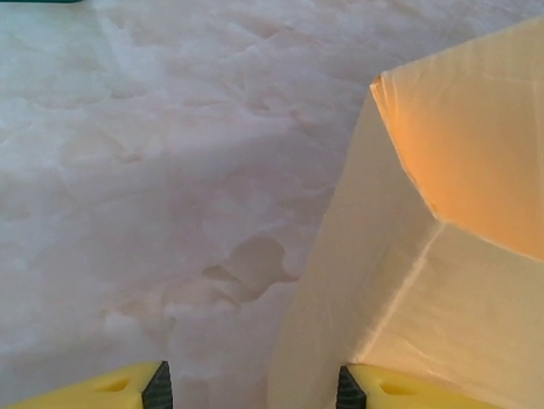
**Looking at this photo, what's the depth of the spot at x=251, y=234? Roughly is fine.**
Around 21 centimetres

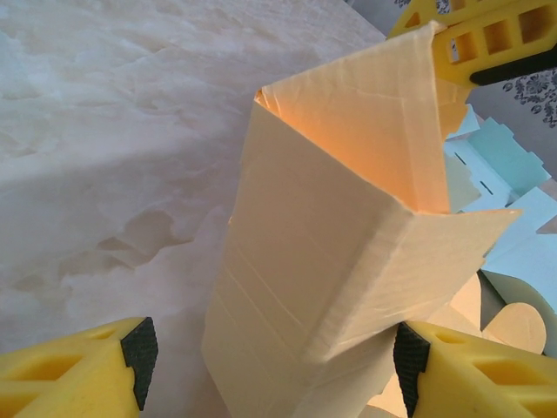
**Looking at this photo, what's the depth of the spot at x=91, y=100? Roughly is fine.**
Around 22 centimetres

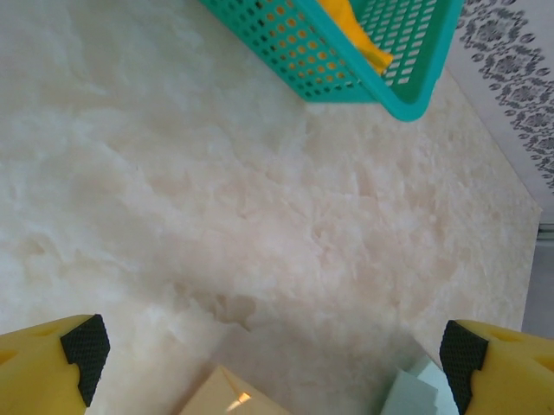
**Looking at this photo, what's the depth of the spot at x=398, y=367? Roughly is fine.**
Around 40 centimetres

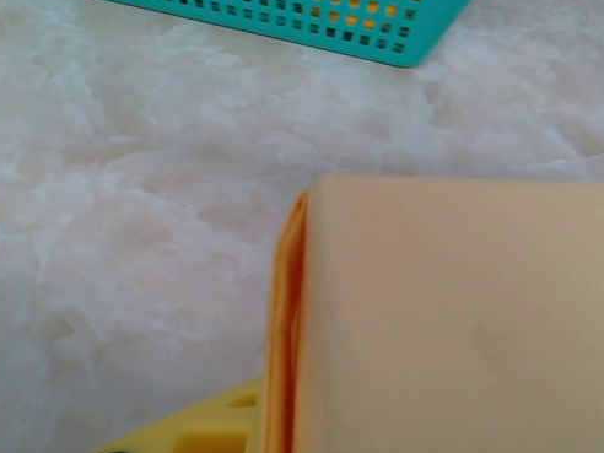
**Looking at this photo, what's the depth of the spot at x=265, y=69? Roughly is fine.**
Around 30 centimetres

